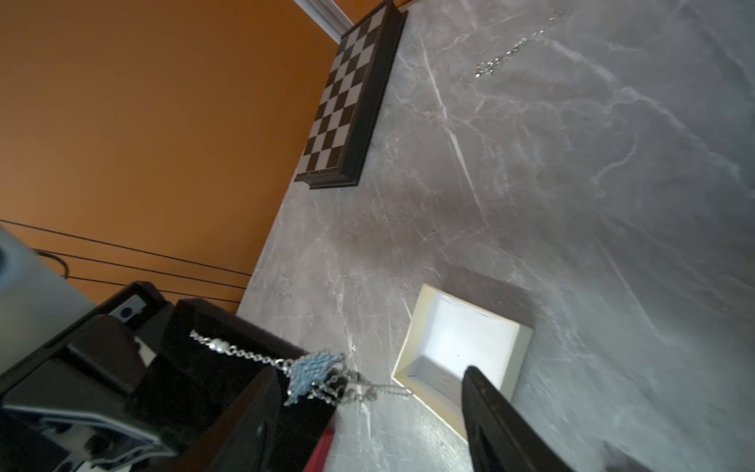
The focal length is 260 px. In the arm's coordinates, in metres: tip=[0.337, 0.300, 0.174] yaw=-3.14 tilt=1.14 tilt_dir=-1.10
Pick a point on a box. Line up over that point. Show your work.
Box: at (457, 336)
Spot straight below the gripper: (517, 380)
Error right in the image ≈ -0.047 m
Error up in the image ≈ 0.032 m
Image right, in the arm's axes = (cos(yaw), sin(yaw)) = (cos(-3.14), sin(-3.14)) = (-1.000, -0.002)
Image up, in the arm's axes = (-sin(yaw), cos(yaw)) = (0.002, -1.000)
Move = error right · image right + error up · image up = -0.047 · (-1.000, -0.002) + 0.032 · (0.002, -1.000) = (0.047, -0.032) m
New position = tip + move = (0.337, 0.300) + (0.047, -0.032) = (0.384, 0.268) m
Distance to move = √(0.047² + (-0.032)²) = 0.057 m
Already lined up (within 0.02 m)? 0.057 ≥ 0.02, so no
